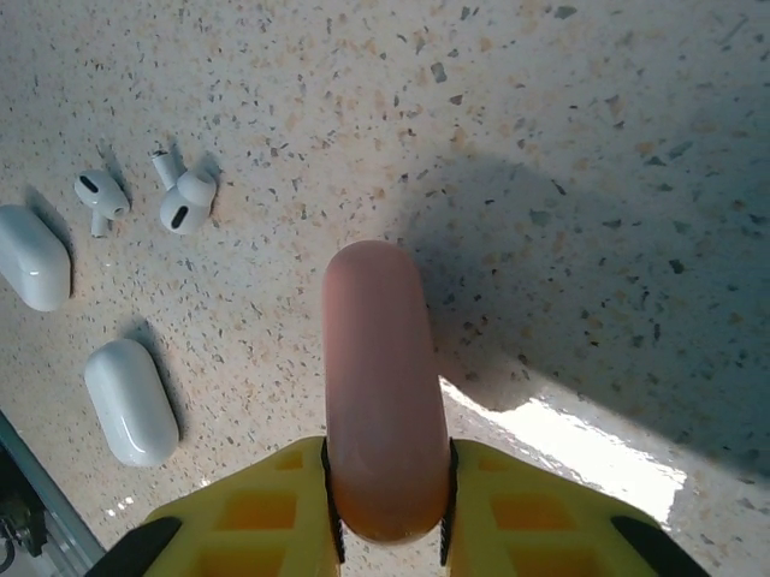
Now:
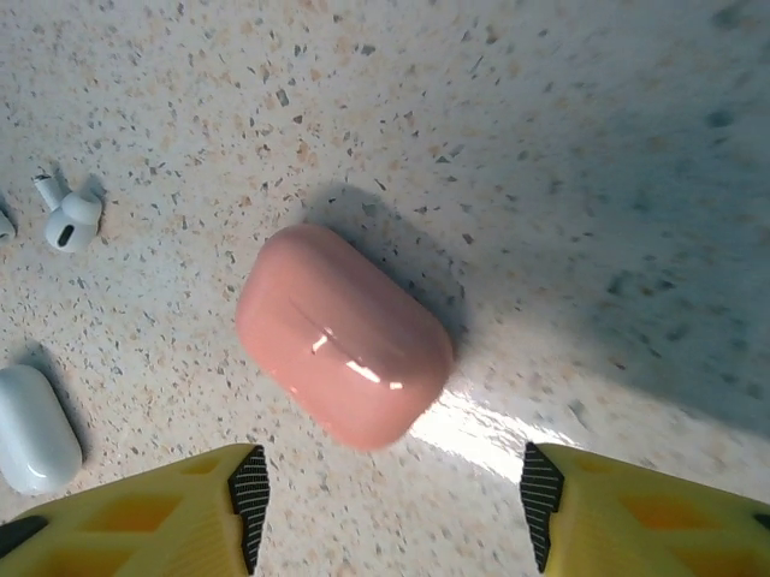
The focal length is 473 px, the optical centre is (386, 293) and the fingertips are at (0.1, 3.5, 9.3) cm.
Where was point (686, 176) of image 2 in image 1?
out of view
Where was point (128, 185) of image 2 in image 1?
[245, 166]
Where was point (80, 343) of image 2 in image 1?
[183, 325]
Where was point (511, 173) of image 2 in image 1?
[762, 186]
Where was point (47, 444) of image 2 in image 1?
[149, 424]
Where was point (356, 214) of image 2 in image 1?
[520, 221]
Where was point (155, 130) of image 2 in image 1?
[280, 106]
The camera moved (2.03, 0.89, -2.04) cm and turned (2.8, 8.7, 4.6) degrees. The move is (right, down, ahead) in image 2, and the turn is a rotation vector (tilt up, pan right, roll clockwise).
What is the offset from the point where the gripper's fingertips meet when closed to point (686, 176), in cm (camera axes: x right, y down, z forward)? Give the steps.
Same point in image 1: out of view, so can't triangulate
Depth by eye ≈ 9.3 cm
Right of the camera = (x - centre x) · depth / focal length = (686 - 386) · 9.3 / 473 = 5.9 cm
Down from the camera = (y - centre y) · depth / focal length = (176 - 293) · 9.3 / 473 = -2.3 cm
Offset = (right, down, depth) - fingertips = (5.9, -2.3, 9.3) - (0.1, 3.5, 9.3) = (5.8, -5.8, 0.0) cm
Would the fingertips close on that exact spot? no
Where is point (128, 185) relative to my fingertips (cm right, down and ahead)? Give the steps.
Same point in image 1: (245, 166)
Lens distortion: small, but the shift is too small to rely on once the turn is undone
Depth by eye ≈ 16.4 cm
Right of the camera ≈ -9.1 cm
Down from the camera ≈ -3.8 cm
Offset = (right, down, depth) - fingertips = (-9.1, -3.8, 16.4) - (0.1, 3.5, 9.3) = (-9.2, -7.3, 7.1) cm
Would the fingertips close on that exact spot? no
